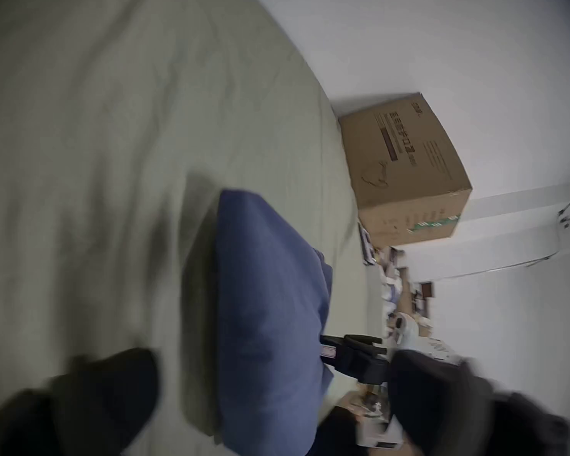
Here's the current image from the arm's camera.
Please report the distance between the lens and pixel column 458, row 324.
It's roughly 87in from the lens.

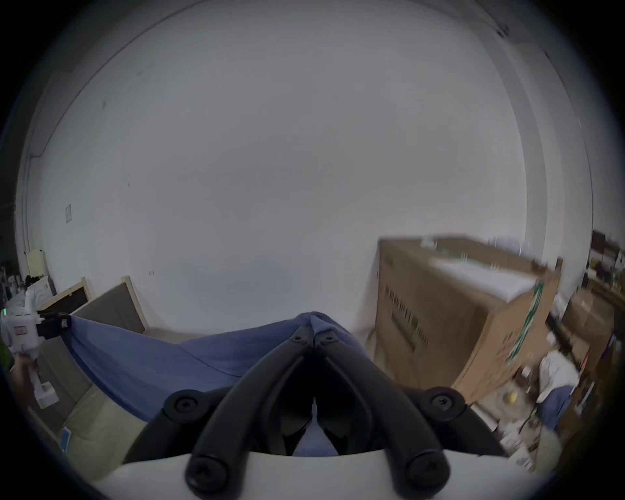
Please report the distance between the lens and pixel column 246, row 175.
It's roughly 28in from the lens.

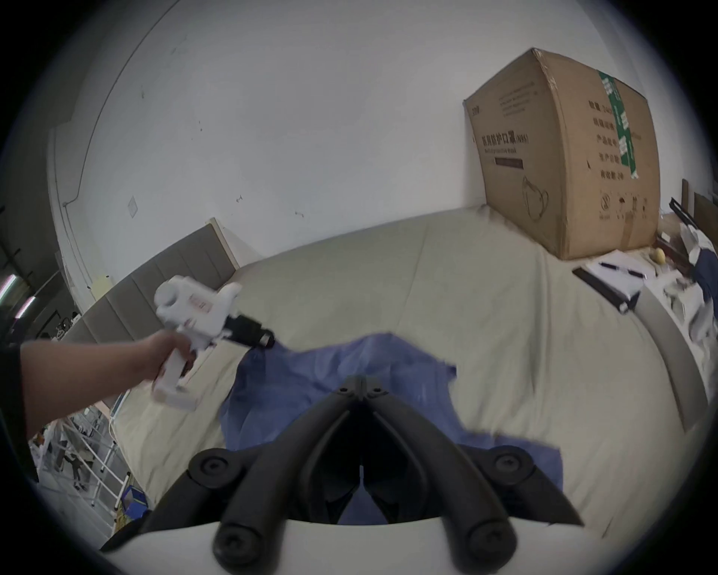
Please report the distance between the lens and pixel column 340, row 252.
It's roughly 32in from the lens.

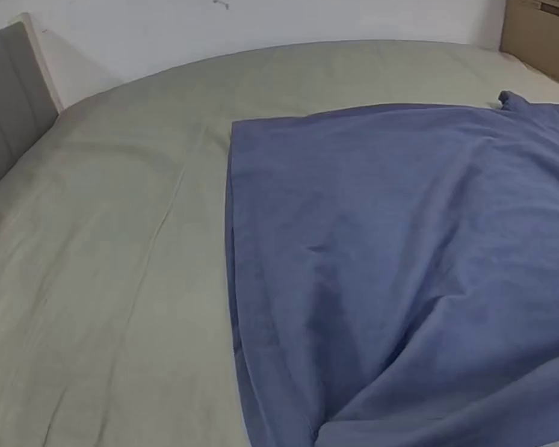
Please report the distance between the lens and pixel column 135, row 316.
It's roughly 10in from the lens.

